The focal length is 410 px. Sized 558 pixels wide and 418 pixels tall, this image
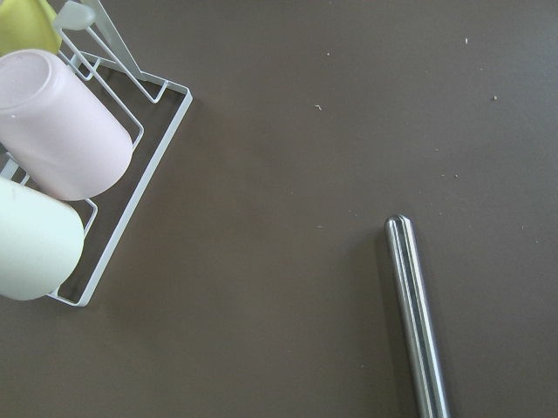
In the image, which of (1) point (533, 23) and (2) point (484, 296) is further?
(1) point (533, 23)

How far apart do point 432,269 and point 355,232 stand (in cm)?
7.4

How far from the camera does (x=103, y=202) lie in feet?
1.25

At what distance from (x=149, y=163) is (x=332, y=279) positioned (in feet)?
0.66

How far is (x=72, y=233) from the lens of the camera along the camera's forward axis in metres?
0.28

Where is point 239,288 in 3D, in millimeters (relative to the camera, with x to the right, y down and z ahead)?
(-35, 69, 359)

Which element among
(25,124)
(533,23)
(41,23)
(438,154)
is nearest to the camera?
(25,124)

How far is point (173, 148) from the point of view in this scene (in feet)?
1.31

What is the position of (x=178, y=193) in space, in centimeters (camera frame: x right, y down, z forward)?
(-9.6, -1.7, 38.6)

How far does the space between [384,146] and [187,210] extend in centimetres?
19.9

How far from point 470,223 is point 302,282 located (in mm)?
163

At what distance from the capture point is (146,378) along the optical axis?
1.114 feet

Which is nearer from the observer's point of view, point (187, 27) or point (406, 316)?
point (406, 316)

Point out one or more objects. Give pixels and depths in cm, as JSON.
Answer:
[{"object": "pink cup", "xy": [62, 121], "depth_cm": 24.5}]

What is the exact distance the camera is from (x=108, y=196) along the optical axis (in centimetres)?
38.5

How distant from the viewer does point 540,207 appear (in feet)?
1.23

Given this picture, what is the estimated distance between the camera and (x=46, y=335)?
0.35 m

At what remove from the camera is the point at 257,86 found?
417mm
